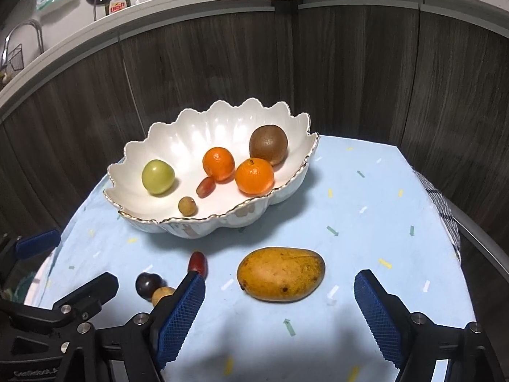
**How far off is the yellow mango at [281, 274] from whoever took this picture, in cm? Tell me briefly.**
Seen from the camera, the yellow mango at [281, 274] lies at a depth of 16.9 centimeters.

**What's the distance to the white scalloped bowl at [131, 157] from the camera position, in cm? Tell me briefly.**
The white scalloped bowl at [131, 157] has a depth from the camera of 27.9 centimeters.

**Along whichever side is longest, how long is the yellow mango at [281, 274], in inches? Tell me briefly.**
The longest visible dimension of the yellow mango at [281, 274] is 2.9 inches.

